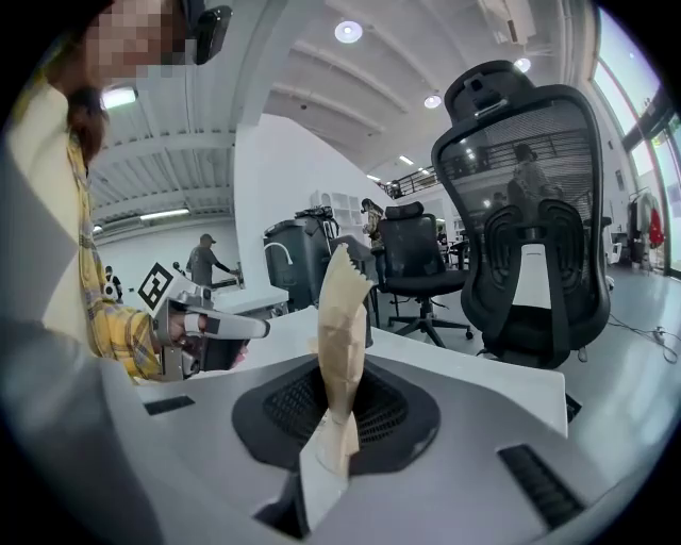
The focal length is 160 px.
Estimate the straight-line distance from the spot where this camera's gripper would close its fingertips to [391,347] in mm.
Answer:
225

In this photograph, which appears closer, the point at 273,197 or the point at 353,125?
the point at 273,197

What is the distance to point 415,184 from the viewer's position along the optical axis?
198.18 inches

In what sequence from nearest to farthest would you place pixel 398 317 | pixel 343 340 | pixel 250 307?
pixel 343 340, pixel 250 307, pixel 398 317

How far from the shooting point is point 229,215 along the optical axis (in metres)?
3.49

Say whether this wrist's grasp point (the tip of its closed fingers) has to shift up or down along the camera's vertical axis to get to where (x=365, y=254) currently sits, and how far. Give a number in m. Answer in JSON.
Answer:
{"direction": "up", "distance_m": 0.191}

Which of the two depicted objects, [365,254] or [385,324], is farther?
[385,324]

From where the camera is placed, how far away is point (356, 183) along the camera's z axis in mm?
3333

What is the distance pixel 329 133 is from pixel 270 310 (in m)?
5.90

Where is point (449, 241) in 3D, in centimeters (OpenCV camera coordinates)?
(340.6, -104.9, 449.9)

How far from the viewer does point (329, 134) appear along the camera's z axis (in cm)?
432.4

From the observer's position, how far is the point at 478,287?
1.452 feet

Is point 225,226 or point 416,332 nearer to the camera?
point 416,332

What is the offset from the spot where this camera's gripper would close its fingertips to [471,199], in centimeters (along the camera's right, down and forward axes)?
(41.1, -28.5, 28.7)

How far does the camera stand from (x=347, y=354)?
76 millimetres

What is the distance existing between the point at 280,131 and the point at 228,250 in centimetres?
289.4

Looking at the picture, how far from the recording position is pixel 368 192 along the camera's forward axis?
11.618 feet

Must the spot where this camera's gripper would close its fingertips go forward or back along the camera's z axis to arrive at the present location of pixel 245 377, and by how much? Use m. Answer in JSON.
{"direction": "back", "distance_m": 0.045}

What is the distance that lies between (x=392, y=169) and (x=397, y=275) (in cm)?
556.5

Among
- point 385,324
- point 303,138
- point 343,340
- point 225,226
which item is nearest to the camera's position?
point 343,340

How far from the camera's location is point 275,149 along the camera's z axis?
7.162ft

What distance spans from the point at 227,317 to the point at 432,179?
21.276ft

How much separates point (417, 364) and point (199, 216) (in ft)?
15.94

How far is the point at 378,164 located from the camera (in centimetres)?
509.2

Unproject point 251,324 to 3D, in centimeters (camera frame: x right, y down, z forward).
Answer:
(-11.4, 6.3, 18.2)

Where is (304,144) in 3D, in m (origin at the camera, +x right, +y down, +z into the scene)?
(-0.724, -2.525, 2.583)

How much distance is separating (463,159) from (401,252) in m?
0.96
